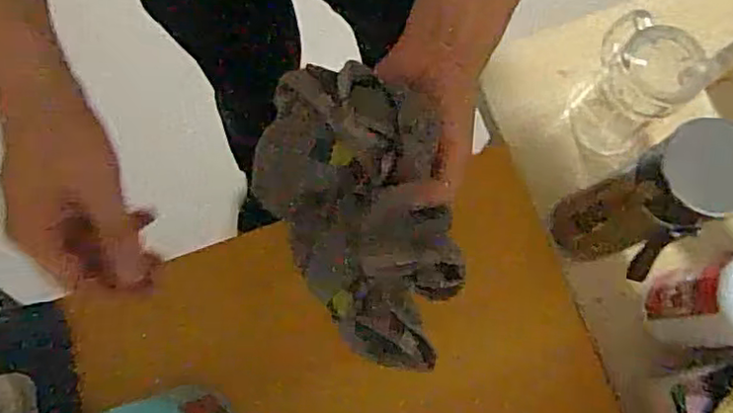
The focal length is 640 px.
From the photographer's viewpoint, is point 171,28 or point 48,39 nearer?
point 48,39

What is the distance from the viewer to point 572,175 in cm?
66.8

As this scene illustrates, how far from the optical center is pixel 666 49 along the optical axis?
55.9 centimetres

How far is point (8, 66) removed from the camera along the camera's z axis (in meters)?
0.369

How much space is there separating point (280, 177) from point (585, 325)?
1.168 feet

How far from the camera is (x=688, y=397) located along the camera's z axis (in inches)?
21.21

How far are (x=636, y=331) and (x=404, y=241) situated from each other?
0.312m

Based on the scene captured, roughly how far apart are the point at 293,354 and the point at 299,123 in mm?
335

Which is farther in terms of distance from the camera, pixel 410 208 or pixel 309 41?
pixel 309 41

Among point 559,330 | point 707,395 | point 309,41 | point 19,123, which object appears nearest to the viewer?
point 19,123

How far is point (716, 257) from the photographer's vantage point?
665mm

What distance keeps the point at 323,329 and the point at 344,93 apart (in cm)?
36.1

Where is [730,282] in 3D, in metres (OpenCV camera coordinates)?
(0.286, 0.059, 0.499)

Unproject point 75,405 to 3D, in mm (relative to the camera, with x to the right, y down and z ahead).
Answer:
(-264, 181, 577)

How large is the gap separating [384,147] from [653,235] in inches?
9.64

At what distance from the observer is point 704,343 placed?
1.793ft

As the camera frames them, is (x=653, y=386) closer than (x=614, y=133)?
Yes

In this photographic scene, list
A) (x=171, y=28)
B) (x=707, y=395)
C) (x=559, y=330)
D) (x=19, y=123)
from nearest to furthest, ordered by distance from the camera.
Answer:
1. (x=19, y=123)
2. (x=707, y=395)
3. (x=559, y=330)
4. (x=171, y=28)

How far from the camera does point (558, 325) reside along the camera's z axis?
0.630m

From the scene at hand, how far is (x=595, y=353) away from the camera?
1.985 feet

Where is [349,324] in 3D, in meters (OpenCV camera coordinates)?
(-0.011, 0.077, 0.413)

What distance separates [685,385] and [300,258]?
1.177ft

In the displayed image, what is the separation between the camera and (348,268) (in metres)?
0.408
